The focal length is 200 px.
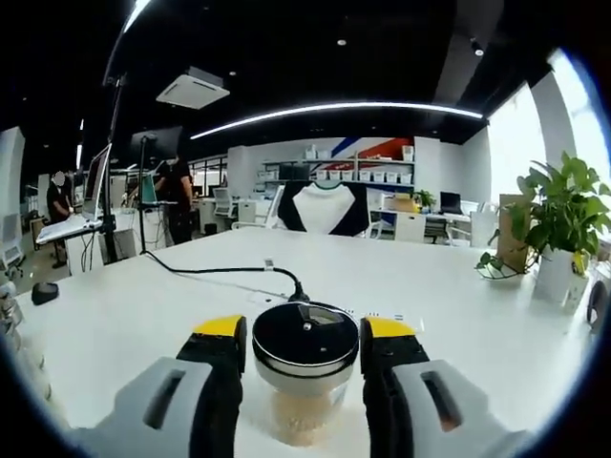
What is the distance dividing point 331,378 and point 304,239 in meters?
0.735

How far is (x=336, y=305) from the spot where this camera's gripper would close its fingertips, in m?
0.215

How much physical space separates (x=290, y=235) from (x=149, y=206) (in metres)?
1.435

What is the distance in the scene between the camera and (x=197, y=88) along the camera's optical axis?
83.03 inches

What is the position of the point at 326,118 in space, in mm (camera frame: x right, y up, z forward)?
(604, 2716, 4428)

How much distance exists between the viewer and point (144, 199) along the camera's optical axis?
135.7cm

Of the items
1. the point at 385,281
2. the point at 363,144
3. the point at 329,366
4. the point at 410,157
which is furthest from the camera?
the point at 363,144

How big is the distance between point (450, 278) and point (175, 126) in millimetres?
2224

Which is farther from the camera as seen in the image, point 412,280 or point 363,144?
point 363,144

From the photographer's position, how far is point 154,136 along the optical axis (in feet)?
4.451

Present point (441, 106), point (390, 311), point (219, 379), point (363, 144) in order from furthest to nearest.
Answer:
point (363, 144), point (441, 106), point (390, 311), point (219, 379)

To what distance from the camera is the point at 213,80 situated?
2.138 m

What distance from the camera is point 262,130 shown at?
16.694ft

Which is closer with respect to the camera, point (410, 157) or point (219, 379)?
point (219, 379)

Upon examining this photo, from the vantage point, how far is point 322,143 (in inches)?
201.44

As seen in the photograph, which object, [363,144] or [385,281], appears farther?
[363,144]

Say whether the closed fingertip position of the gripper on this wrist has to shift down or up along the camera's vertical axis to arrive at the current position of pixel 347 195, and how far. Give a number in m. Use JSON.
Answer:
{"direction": "up", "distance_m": 0.225}

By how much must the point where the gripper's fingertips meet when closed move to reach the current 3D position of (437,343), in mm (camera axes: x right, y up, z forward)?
(176, -104, 71)

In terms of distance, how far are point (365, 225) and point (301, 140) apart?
4975 mm

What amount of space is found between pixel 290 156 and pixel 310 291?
17.835 feet

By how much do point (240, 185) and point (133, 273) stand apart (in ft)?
18.026

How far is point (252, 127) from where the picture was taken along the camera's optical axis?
490.8 centimetres

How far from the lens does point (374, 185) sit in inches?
177.29

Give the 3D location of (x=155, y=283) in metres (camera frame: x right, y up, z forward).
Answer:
(-0.321, -0.121, 0.340)

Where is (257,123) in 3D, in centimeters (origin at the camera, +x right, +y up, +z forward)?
(-119.5, 277.7, 471.4)

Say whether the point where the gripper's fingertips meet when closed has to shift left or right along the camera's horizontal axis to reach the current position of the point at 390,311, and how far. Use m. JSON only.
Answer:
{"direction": "right", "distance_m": 0.138}

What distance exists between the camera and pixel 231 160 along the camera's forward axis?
17.936ft
